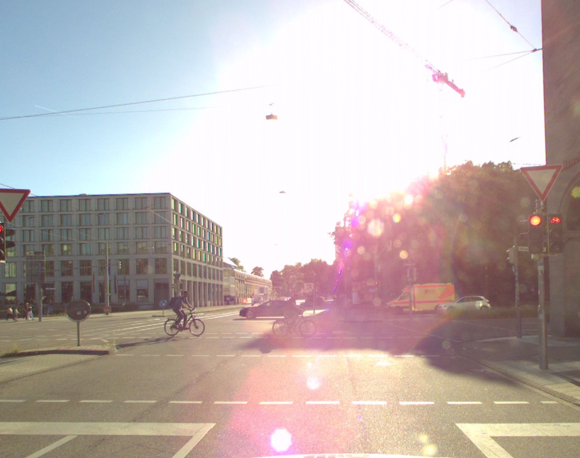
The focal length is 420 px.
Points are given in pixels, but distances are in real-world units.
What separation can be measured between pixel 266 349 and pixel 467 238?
34.2m

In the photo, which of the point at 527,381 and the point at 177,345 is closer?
the point at 527,381

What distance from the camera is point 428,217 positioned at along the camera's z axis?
44.1 metres

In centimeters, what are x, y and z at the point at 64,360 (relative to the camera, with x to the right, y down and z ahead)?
(-554, 324, 1053)

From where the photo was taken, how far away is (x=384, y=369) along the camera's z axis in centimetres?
871

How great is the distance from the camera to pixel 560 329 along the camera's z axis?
499 inches

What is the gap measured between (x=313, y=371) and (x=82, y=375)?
471 cm

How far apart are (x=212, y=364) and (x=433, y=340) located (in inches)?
335

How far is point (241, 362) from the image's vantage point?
9949mm

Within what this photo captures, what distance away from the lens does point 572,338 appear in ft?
38.3

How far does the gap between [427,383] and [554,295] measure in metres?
8.89

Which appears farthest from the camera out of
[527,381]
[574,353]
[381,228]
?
[381,228]

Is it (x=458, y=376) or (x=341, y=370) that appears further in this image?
(x=341, y=370)

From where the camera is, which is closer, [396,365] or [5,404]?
[5,404]

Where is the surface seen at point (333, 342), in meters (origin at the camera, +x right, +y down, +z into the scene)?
(1.54, 3.90, 14.04)

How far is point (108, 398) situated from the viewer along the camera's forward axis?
21.4 ft

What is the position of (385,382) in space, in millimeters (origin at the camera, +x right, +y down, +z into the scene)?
(1790, 2802, 7293)

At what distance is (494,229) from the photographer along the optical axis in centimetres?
4079

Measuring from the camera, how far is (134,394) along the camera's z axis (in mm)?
6798

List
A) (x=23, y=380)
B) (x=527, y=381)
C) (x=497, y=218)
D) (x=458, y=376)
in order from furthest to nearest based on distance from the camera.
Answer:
(x=497, y=218) > (x=23, y=380) > (x=458, y=376) > (x=527, y=381)

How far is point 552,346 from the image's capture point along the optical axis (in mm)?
10382

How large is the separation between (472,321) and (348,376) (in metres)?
16.2

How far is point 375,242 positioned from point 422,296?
1189 centimetres
